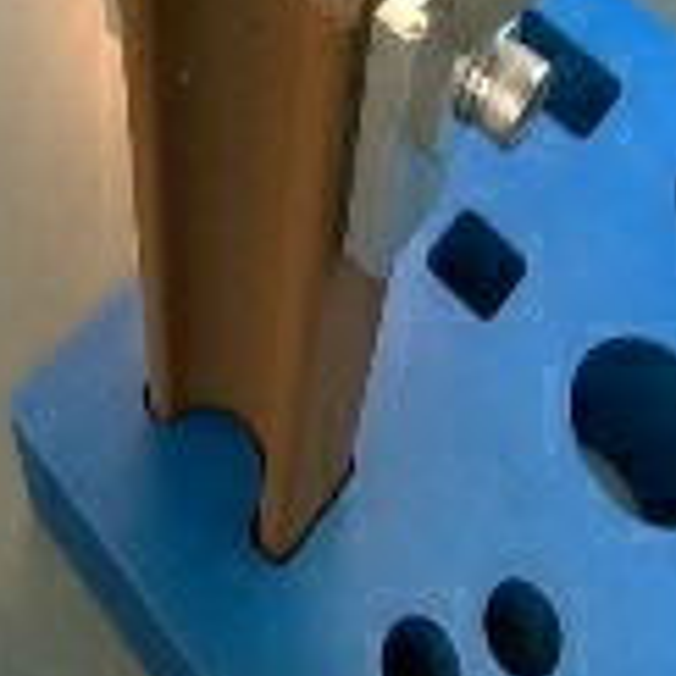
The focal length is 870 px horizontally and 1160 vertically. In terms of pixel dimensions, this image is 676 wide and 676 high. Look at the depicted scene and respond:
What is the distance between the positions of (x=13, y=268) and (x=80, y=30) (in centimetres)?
8.9

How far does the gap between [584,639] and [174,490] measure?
0.10m

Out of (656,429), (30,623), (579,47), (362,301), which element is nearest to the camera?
(362,301)

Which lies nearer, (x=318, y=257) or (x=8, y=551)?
(x=318, y=257)

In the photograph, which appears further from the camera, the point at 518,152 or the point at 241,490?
the point at 518,152

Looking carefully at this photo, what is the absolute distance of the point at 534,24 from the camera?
1.003 ft

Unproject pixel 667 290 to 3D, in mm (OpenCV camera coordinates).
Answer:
(94, -11, 263)

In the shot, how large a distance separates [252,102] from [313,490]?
7.4cm

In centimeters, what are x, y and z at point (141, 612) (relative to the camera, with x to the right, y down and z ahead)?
(-4.9, 5.1, 21.1)

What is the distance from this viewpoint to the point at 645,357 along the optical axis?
0.849ft

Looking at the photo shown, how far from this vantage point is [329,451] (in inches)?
7.30

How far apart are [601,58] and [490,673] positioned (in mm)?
163

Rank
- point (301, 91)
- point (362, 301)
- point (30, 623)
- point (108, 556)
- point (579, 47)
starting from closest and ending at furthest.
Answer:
1. point (301, 91)
2. point (362, 301)
3. point (108, 556)
4. point (30, 623)
5. point (579, 47)

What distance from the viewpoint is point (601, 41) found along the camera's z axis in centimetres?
30.0

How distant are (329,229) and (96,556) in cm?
12.4

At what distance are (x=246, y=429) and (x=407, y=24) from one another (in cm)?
12.9

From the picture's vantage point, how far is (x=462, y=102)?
111 millimetres

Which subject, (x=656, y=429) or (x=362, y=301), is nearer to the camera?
(x=362, y=301)

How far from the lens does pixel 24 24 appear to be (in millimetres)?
332

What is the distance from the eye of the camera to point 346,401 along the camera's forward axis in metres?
0.17

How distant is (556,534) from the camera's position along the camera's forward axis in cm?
22.7

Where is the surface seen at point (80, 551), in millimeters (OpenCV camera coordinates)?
(-71, 44, 232)

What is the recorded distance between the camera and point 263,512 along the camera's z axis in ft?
0.65
